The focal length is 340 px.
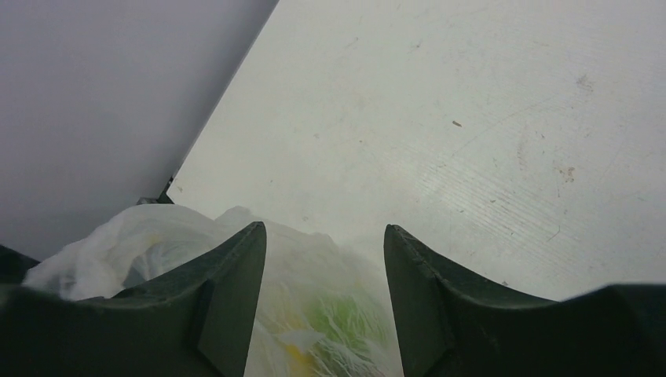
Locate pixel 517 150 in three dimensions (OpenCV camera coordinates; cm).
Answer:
(20.2, -4.1, 36.6)

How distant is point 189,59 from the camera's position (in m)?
0.59

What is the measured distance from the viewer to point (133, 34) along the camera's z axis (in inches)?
20.02

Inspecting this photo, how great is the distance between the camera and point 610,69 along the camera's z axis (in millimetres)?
339

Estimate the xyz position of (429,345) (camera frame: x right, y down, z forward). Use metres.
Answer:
(0.024, 0.039, 0.083)

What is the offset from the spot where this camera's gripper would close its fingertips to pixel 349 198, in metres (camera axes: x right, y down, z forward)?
(0.028, -0.005, 0.303)

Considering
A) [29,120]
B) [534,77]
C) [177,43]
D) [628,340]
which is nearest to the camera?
[628,340]

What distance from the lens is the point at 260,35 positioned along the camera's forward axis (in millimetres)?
600

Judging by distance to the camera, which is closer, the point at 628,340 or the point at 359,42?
the point at 628,340

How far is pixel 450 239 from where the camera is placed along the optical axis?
38.1 centimetres

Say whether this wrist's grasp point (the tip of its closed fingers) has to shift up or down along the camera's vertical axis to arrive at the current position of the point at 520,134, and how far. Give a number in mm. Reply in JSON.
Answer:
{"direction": "up", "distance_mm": 76}

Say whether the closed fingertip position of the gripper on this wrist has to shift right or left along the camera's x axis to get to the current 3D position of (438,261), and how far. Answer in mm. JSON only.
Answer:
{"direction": "right", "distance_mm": 35}

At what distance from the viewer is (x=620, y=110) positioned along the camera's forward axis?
0.33 meters

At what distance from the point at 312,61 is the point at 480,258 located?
0.37 metres

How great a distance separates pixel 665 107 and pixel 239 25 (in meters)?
0.61

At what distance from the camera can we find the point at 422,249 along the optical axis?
4.35 inches

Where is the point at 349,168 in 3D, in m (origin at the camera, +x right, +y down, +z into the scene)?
(0.025, -0.026, 0.461)

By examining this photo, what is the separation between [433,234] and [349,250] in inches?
4.29

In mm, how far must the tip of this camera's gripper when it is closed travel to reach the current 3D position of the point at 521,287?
285

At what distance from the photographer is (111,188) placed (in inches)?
23.95

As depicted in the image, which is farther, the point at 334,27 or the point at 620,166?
the point at 334,27

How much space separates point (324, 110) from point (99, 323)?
18.64 inches

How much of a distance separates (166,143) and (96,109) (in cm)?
13.0

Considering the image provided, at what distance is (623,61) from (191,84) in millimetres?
614

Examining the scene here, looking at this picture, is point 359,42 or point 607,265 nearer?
point 607,265

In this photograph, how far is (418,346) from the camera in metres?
0.10

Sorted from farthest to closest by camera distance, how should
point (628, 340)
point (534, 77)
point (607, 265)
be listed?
point (534, 77)
point (607, 265)
point (628, 340)
